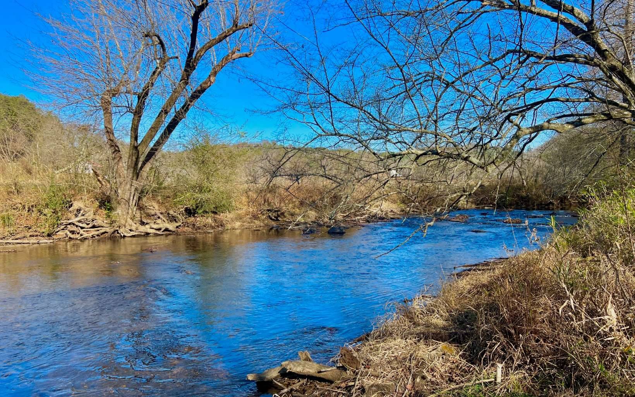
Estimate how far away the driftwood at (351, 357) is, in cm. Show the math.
Edge pixels: (349, 347), (349, 368)
Actual span ≈ 18.5 cm
Span in the image = 368 − 347 = 21 px
Focal length ≈ 400 px
Depth = focal length × actual span ÷ span in the image = 400 × 18.5 ÷ 21 = 352.4 cm
